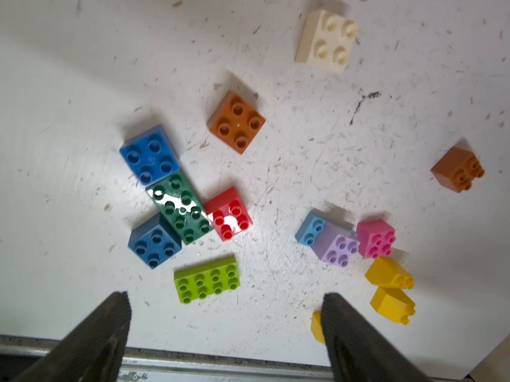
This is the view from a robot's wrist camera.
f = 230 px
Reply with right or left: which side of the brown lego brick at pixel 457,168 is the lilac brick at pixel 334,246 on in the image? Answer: Left.
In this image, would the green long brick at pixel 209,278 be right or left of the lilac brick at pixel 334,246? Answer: Left.
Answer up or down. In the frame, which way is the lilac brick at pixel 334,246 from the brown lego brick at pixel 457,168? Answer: Down.
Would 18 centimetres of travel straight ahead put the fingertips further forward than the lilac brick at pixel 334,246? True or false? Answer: True.
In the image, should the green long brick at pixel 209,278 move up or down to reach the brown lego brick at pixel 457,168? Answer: Up.
